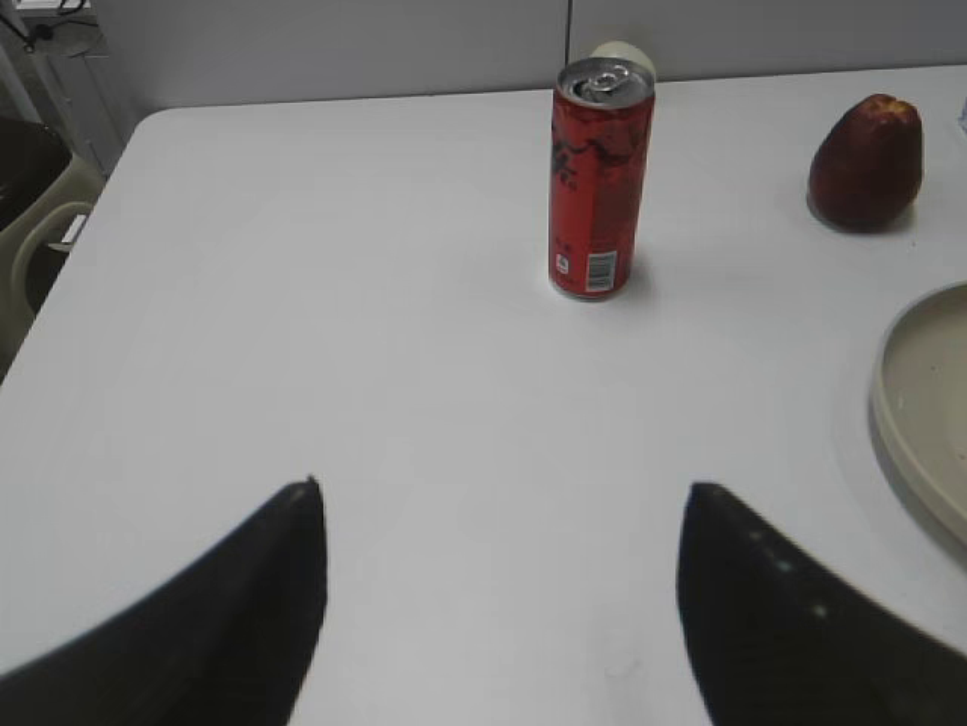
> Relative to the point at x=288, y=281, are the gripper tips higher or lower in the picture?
Lower
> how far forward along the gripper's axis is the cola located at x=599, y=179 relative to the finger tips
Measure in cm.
About 32.9 cm
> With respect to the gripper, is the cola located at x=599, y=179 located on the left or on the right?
Right
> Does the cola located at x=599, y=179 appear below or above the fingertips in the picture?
Above
